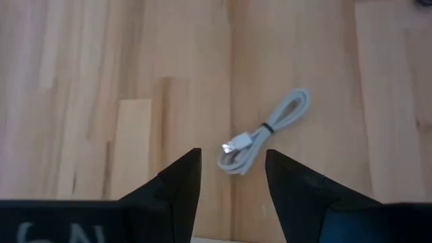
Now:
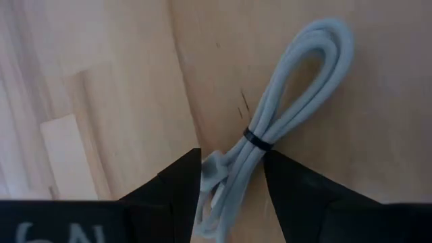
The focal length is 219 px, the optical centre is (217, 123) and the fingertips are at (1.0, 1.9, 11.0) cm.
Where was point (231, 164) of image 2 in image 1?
[254, 138]
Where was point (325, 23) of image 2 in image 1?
[301, 90]
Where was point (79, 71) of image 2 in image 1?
[166, 76]
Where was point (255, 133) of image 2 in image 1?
[269, 124]
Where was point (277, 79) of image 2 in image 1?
[284, 105]
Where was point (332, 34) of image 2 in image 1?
[303, 94]
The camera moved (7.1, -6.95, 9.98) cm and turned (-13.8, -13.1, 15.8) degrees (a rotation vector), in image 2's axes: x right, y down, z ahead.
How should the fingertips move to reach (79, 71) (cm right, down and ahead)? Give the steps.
Match in image 1: (166, 76)
Lens distortion: small
Corrected for the turn = (166, 76) rotated by (13.8, 13.1, -15.8) degrees = (196, 30)
Parallax in x = 196 − 79 = 117 px
Pixels from centre = 196 − 217 = -21 px
Depth = (focal length × move right − pixels from centre × move ahead) ÷ parallax = (219 × 7.1 − (-21) × 9.98) ÷ 117 = (1554.9 − (-209.58)) ÷ 117 = 1764.48 ÷ 117 = 15.1 cm
Right of the camera ≈ -9.7 cm
Down from the camera ≈ -3.6 cm
Offset = (right, down, depth) − fingertips = (-9.7, -3.6, 15.1) − (1.0, 1.9, 11.0) = (-10.7, -5.5, 4.1) cm
Is that point where the fingertips would close? no
